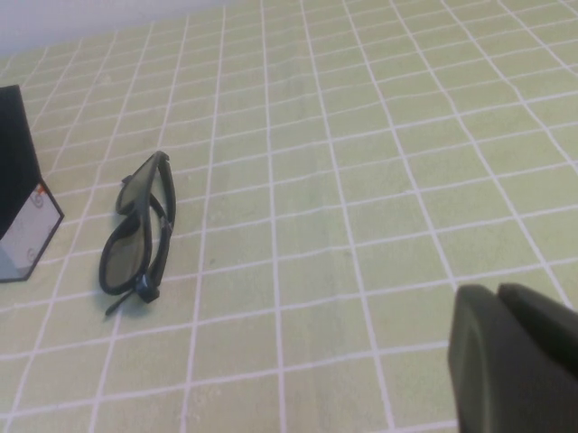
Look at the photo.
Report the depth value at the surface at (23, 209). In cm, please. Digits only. 38.2
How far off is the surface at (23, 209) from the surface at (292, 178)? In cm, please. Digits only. 18.9
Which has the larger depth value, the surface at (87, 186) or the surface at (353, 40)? surface at (353, 40)
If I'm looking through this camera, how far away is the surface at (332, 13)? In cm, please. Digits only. 62.2
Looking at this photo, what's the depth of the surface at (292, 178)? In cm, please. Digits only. 40.5
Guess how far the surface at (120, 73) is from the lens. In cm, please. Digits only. 61.2
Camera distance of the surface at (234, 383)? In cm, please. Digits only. 28.3
